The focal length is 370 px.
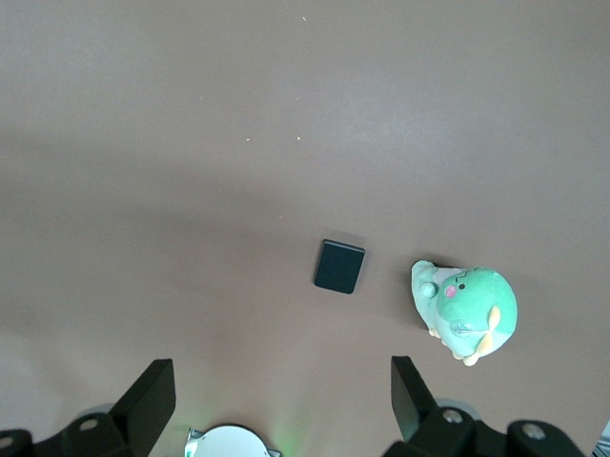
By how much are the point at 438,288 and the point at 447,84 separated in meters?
0.317

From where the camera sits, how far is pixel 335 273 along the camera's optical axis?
0.639m

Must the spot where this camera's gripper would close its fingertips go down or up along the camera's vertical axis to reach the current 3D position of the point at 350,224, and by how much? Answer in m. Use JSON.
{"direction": "up", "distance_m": 0.070}

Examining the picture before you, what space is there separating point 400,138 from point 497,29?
0.211m

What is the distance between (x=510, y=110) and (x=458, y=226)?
0.197 meters

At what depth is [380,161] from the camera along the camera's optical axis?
0.602m

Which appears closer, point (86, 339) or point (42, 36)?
point (42, 36)

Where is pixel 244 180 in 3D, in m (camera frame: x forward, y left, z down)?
(0.618, 0.105, -0.083)

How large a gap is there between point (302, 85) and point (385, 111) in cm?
13.8

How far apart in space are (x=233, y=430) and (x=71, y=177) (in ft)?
1.814

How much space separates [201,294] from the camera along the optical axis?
666 millimetres

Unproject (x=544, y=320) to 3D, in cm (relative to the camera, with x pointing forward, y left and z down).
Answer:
(65.2, -42.4, 16.2)

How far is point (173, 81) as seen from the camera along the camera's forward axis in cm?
58.6

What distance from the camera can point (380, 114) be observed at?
0.586 metres

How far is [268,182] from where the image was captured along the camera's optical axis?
24.28 inches

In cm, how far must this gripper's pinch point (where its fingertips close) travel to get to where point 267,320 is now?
52.3

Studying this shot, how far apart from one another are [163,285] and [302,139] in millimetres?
359

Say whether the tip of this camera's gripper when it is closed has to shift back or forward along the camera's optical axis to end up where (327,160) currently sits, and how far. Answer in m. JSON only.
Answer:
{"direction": "forward", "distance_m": 0.441}

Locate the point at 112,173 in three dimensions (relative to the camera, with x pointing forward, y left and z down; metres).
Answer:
(0.623, 0.330, -0.096)

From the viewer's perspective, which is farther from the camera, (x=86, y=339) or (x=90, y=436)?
(x=86, y=339)

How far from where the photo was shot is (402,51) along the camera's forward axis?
0.564m

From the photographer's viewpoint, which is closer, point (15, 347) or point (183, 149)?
point (183, 149)

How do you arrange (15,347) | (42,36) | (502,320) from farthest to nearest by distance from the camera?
(15,347) > (42,36) > (502,320)

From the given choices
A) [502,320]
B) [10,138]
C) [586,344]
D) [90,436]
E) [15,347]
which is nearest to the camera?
[90,436]

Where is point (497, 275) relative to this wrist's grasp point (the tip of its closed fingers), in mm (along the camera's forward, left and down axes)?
(320, -261, 1)

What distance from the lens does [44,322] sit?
69.2cm

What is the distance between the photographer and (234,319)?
0.675 meters
